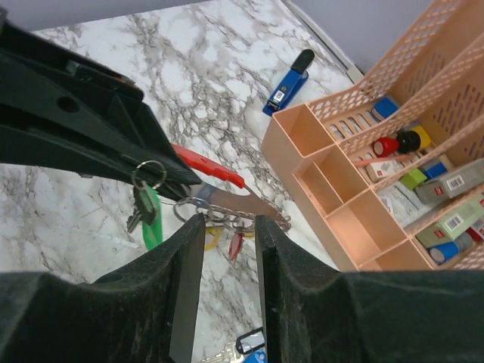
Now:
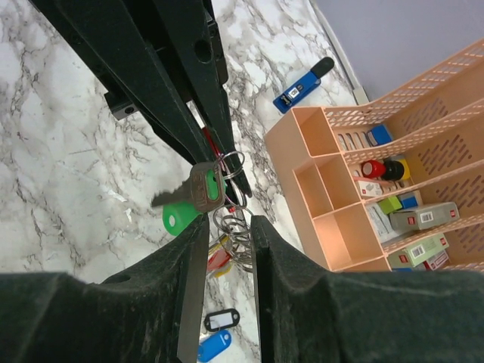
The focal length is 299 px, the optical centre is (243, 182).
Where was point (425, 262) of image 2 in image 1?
[470, 230]
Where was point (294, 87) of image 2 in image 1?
[278, 90]
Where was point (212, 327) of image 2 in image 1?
[245, 349]
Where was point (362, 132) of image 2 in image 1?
[366, 111]
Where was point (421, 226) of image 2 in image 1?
[451, 194]
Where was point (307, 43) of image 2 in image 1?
[286, 41]
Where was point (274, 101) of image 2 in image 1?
[263, 110]
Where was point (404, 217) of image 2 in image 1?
[431, 188]
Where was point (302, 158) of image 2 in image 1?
[298, 160]
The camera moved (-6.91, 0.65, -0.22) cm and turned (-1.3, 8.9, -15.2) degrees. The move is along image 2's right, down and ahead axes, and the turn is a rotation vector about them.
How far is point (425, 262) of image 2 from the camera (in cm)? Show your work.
Same point in image 1: (470, 230)
Lens distortion: small
With the camera's turn undone = (470, 230) rotated by (1.3, -8.9, 15.2) degrees = (387, 266)
Shift in x = 387 - 425 = -38 px
Pixels from centre = 387 - 243 = 144 px
Depth = (focal length · move right - pixels from centre · move ahead) / shift = (299 · (-6.91) - 144 · (-0.22)) / (-38) = (-2066.09 - (-31.68)) / (-38) = -2034.41 / (-38) = 53.5 cm
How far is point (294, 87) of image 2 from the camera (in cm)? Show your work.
Same point in image 1: (278, 90)
Lens distortion: small
With the camera's turn undone = (278, 90) rotated by (1.3, -8.9, 15.2) degrees = (256, 90)
Shift in x = 256 - 294 = -38 px
Pixels from centre = 256 - 243 = 13 px
Depth = (focal length · move right - pixels from centre · move ahead) / shift = (299 · (-6.91) - 13 · (-0.22)) / (-38) = (-2066.09 - (-2.86)) / (-38) = -2063.23 / (-38) = 54.3 cm
